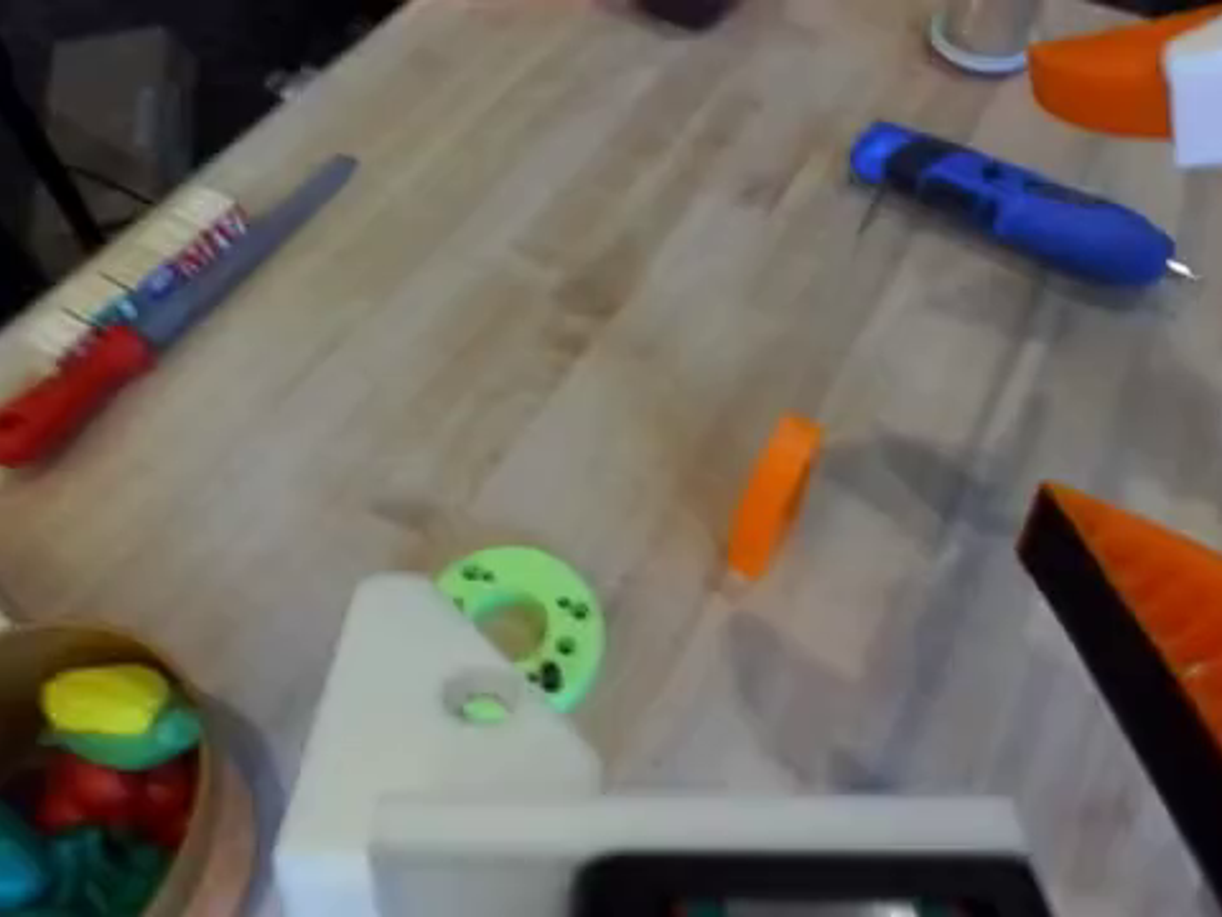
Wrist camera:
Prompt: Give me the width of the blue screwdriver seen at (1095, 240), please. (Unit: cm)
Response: 5

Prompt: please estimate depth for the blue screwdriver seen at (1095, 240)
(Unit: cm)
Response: 56

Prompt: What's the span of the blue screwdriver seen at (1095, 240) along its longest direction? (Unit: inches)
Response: 9

